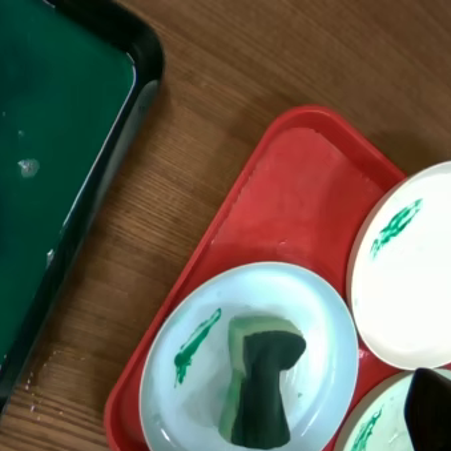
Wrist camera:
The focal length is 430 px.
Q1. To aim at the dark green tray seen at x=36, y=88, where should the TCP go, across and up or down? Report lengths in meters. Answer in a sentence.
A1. Jog 0.096 meters left and 0.040 meters up.

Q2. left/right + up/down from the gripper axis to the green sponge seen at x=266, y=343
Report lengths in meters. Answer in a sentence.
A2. Move the gripper 0.053 meters right and 0.129 meters down.

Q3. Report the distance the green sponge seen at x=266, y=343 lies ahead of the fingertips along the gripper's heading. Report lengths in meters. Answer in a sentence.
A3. The green sponge is 0.173 meters ahead.

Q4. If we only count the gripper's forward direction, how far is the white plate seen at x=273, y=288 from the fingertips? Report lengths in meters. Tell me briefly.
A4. The white plate seen at x=273, y=288: 0.216 meters.

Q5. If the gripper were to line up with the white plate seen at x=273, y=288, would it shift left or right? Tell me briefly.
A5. Right, no doubt.

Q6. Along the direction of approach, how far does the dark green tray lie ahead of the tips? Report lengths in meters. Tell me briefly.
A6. Roughly 0.208 meters ahead of the tips.

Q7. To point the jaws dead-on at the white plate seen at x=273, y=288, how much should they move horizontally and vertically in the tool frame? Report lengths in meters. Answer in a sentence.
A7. To line the gripper up with the white plate seen at x=273, y=288 in its own frame, it should move 0.063 meters right and 0.110 meters down.

